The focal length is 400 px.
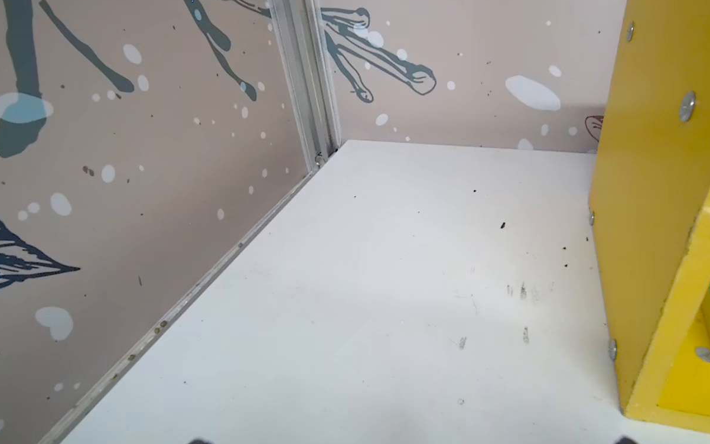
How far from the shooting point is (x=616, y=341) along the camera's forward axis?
20.7cm

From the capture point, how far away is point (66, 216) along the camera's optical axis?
1.010ft

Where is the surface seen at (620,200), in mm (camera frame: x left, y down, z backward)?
(-161, -12, -222)

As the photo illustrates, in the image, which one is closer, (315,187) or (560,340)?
(560,340)

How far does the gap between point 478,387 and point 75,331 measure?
289mm

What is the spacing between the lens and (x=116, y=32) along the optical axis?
12.83 inches

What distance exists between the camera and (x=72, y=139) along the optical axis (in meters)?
0.31

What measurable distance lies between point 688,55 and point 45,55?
14.17 inches

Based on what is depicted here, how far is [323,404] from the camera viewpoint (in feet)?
0.75

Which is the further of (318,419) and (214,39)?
(214,39)

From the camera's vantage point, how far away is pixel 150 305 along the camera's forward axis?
371 millimetres

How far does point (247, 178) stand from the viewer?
0.46 m

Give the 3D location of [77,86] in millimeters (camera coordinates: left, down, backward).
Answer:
(189, -87, -306)

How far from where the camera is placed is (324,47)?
0.51 meters

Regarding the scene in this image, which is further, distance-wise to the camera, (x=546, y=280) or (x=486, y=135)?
(x=486, y=135)

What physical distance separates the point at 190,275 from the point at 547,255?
326 mm

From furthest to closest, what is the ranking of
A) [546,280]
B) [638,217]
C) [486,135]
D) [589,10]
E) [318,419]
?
[486,135] > [589,10] > [546,280] > [318,419] > [638,217]

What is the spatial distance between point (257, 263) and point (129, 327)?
0.381 feet

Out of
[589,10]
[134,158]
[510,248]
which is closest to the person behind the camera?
[510,248]

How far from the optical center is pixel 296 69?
0.50 m

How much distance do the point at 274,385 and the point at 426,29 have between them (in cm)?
38.2

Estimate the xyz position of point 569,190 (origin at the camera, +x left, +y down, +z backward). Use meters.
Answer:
(-0.202, -0.028, -0.351)

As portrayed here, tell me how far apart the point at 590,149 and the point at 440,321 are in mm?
291
